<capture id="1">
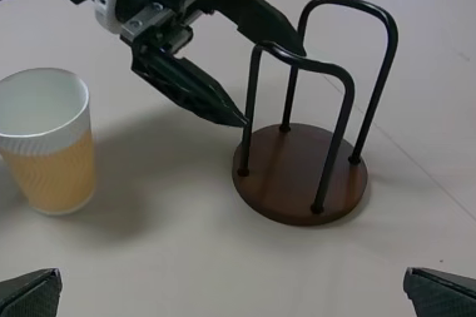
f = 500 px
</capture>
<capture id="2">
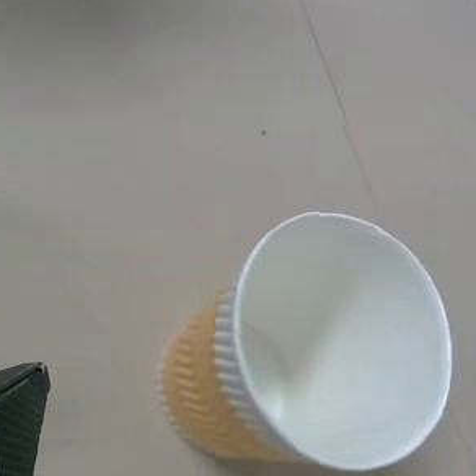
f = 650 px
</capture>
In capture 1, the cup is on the left.
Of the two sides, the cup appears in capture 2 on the right.
